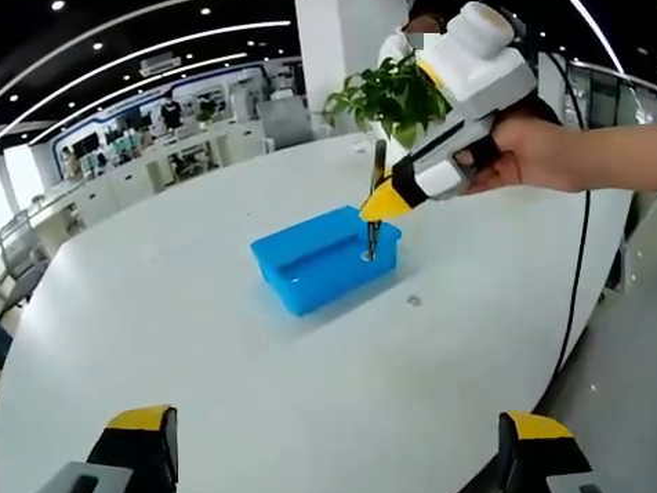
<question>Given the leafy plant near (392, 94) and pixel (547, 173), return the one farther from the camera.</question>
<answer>The leafy plant near (392, 94).</answer>
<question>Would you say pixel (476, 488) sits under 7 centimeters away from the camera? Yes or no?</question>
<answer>No.</answer>
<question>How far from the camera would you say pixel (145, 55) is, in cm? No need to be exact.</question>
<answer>329 centimeters.</answer>
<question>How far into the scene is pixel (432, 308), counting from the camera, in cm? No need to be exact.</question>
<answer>31 centimeters.</answer>
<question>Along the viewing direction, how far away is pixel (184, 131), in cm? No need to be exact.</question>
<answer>360 centimeters.</answer>
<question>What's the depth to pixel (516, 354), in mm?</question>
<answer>237 millimeters.</answer>
